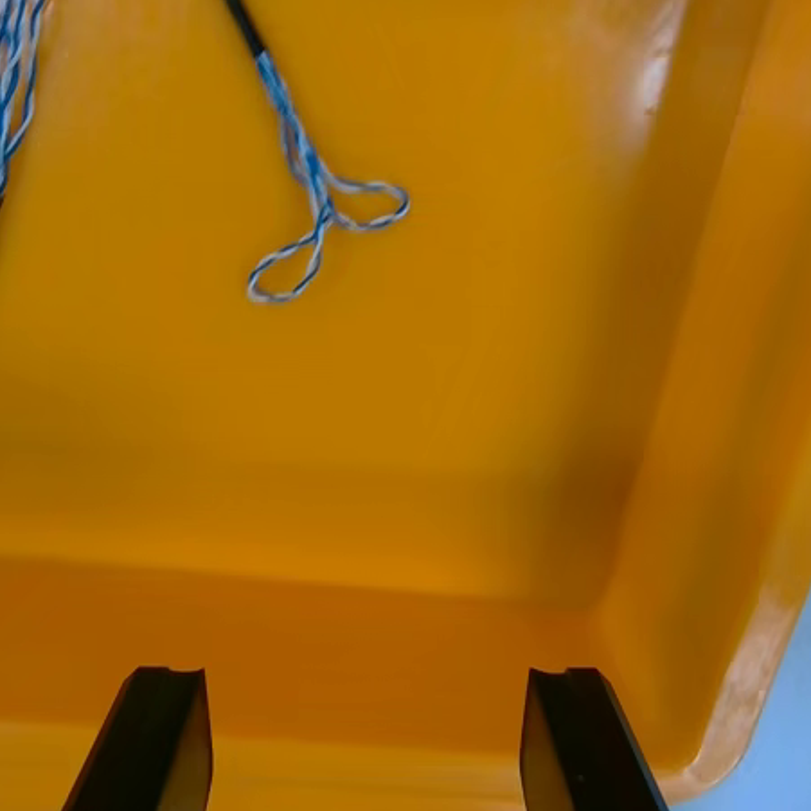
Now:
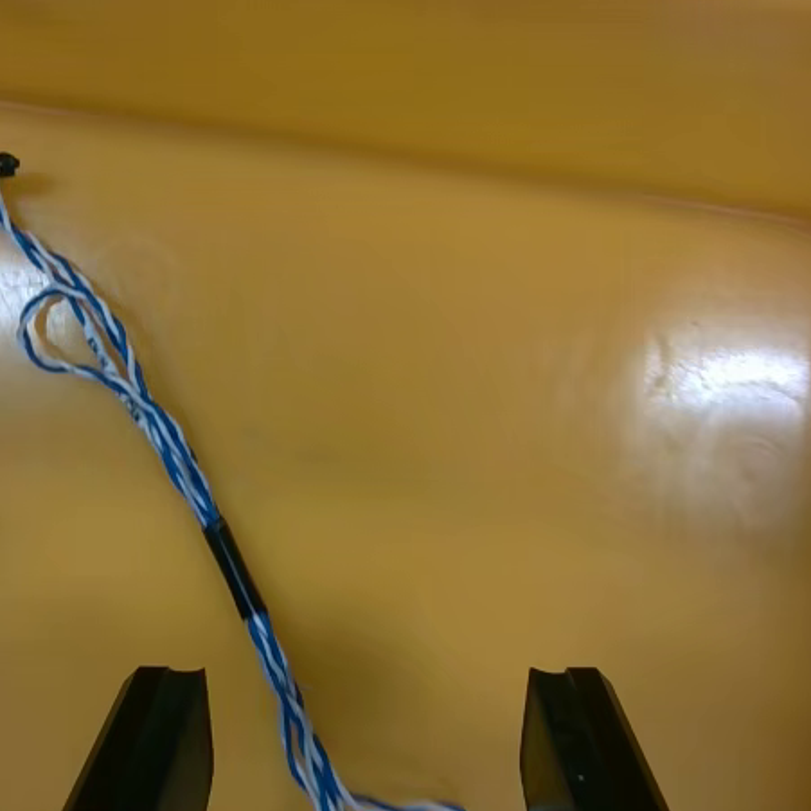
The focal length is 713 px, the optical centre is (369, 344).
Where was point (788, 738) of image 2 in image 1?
[621, 148]
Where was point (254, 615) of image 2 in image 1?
[261, 54]
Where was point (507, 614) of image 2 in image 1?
[437, 57]
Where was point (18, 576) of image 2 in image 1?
[95, 27]
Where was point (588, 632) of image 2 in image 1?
[493, 72]
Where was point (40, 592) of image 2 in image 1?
[111, 39]
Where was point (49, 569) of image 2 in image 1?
[116, 22]
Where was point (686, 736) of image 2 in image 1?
[554, 146]
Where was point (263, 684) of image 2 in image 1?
[270, 105]
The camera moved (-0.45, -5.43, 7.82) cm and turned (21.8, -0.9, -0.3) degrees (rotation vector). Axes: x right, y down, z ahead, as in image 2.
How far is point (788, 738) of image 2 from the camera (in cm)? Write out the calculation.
Same point in image 1: (621, 148)
Lens distortion: small
Without the rotation = (621, 148) rotated by (-21.8, 0.9, 0.3) degrees = (626, 425)
Parallax in y = 425 - 738 = -313 px
Pixels from centre = 425 - 344 = 81 px
Depth = (focal length * move down - pixels from centre * move ahead) / parallax = (713 * (-5.43) - 81 * 7.82) / (-313) = (-3871.59 - 633.42) / (-313) = -4505.01 / (-313) = 14.4 cm
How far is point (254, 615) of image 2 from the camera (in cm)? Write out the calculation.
Same point in image 1: (261, 54)
Lens distortion: small
Without the rotation = (261, 54) rotated by (-21.8, 0.9, 0.3) degrees = (281, 340)
Parallax in y = 340 - 615 = -275 px
Pixels from centre = 340 - 344 = -4 px
Depth = (focal length * move down - pixels from centre * move ahead) / parallax = (713 * (-5.43) - (-4) * 7.82) / (-275) = (-3871.59 - (-31.28)) / (-275) = -3840.31 / (-275) = 14.0 cm
